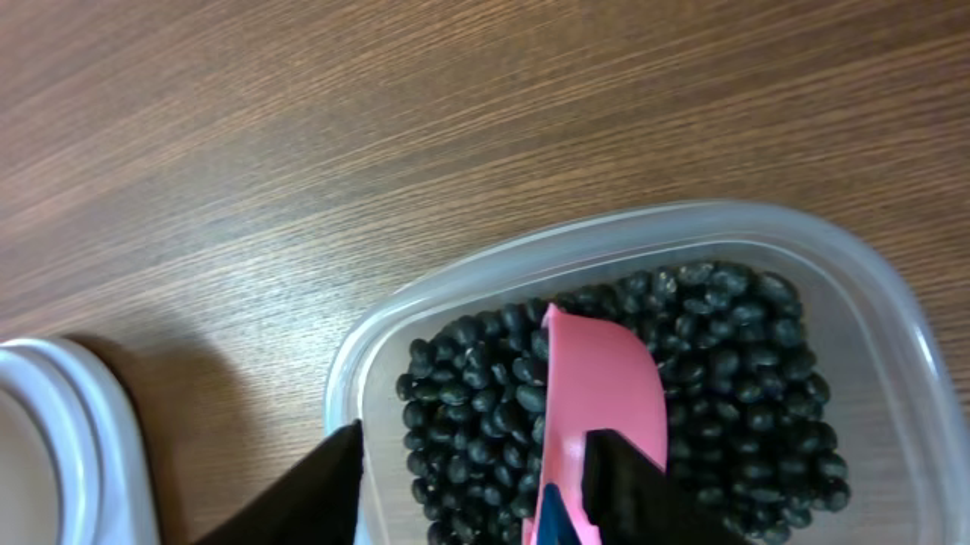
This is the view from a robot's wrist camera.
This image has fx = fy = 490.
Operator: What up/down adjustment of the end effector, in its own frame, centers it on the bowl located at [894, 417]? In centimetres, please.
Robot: down: 4.4 cm
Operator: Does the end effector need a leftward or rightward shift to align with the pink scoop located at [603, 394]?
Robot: right
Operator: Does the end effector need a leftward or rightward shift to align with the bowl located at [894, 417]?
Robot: right
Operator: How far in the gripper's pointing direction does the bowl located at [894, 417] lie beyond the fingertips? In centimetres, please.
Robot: 6.1 cm
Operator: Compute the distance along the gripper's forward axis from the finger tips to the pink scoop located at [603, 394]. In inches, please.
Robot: 1.5 in
